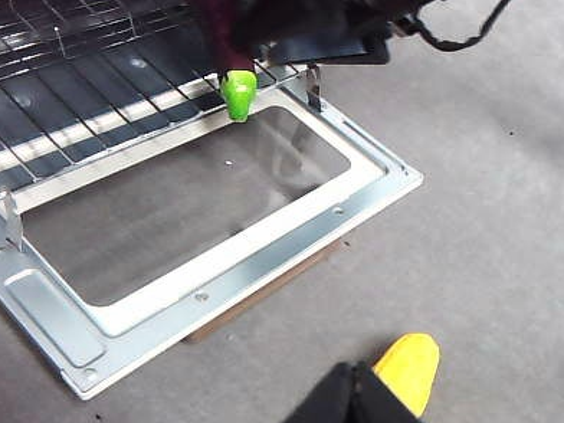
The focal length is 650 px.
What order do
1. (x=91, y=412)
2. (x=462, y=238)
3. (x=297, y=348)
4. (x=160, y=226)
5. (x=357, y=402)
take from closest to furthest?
(x=357, y=402) < (x=91, y=412) < (x=297, y=348) < (x=160, y=226) < (x=462, y=238)

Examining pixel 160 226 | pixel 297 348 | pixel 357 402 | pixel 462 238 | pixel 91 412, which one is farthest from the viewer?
pixel 462 238

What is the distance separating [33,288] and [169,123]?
0.564ft

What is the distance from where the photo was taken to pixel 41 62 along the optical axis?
1.793 feet

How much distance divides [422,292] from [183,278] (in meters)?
0.184

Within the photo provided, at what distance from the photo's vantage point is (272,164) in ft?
1.792

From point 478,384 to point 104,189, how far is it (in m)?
0.303

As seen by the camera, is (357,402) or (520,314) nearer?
(357,402)

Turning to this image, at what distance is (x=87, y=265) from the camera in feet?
1.475

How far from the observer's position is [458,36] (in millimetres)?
739

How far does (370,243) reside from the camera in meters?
0.505

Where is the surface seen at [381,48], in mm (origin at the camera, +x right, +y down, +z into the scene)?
(65, -105, 425)

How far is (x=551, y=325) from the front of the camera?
0.480 meters

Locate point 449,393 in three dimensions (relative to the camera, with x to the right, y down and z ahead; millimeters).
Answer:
(113, 123, 426)

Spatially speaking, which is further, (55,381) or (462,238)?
(462,238)

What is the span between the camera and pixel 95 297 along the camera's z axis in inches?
17.08

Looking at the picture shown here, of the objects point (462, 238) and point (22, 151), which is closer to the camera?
point (22, 151)

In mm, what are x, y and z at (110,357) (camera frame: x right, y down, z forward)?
(-90, 78, 353)

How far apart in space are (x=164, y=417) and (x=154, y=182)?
192 millimetres

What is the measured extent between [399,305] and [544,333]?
0.115 metres

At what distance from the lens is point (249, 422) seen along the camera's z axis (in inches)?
15.41

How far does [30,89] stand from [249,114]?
16.3cm

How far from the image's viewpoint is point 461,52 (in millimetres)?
717
